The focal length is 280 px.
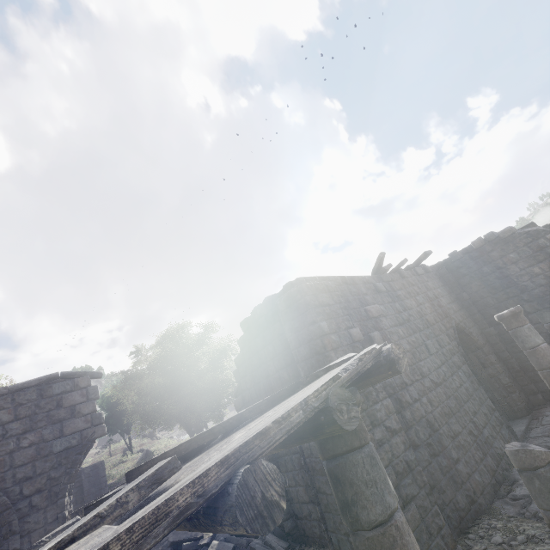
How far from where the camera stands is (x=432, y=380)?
855cm

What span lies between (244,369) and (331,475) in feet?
26.3

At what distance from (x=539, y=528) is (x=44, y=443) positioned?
1254 centimetres

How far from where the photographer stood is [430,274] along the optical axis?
13016mm

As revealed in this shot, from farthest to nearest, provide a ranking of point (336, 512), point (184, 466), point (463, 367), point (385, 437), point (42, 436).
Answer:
point (463, 367) → point (42, 436) → point (336, 512) → point (385, 437) → point (184, 466)

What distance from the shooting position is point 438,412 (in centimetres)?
784

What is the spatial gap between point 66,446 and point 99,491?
48.1 feet

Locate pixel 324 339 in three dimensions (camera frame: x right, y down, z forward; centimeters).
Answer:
(118, 152, 654)

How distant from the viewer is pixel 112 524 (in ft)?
5.82

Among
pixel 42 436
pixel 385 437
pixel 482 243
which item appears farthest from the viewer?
pixel 482 243

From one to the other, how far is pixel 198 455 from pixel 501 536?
689 cm

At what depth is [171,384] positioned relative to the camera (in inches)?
656

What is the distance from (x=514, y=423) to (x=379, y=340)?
7372 millimetres

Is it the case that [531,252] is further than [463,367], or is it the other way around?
[531,252]

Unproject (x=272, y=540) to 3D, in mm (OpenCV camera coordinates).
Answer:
(-62, 7658, 7918)

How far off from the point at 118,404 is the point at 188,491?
40.9 metres

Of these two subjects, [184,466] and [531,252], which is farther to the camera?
[531,252]

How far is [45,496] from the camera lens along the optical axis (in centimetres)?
768

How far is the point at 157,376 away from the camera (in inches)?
640

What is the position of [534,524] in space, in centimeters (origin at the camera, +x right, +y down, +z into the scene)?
(545, 523, 576)

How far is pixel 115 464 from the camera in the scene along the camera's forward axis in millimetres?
30609

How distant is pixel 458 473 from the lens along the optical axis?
7016 millimetres
